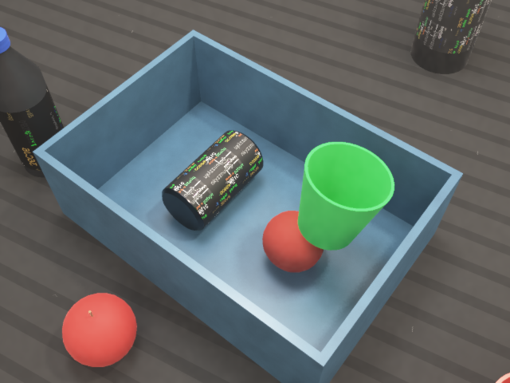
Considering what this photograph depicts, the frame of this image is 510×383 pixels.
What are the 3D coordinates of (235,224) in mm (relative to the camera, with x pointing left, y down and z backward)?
(24, 41, -702)

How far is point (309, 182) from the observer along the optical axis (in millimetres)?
544

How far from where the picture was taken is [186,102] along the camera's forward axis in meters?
0.796

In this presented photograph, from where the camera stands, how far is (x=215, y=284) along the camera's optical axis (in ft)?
1.722

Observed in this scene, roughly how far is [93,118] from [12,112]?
3.59 inches

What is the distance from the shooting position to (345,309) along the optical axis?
0.636 meters

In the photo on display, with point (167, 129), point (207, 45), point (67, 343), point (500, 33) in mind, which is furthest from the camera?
point (500, 33)

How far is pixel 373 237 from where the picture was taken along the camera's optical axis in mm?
690

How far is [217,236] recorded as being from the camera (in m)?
0.692

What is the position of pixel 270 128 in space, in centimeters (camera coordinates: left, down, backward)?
(-2.1, -8.4, -75.7)

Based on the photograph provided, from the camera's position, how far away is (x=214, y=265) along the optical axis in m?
0.669

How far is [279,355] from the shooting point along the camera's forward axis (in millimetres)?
536

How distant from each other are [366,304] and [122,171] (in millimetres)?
385

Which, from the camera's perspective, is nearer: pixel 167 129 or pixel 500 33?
pixel 167 129

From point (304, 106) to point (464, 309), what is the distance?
0.295m

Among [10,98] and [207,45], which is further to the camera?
[207,45]

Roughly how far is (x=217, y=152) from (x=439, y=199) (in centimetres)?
26.1
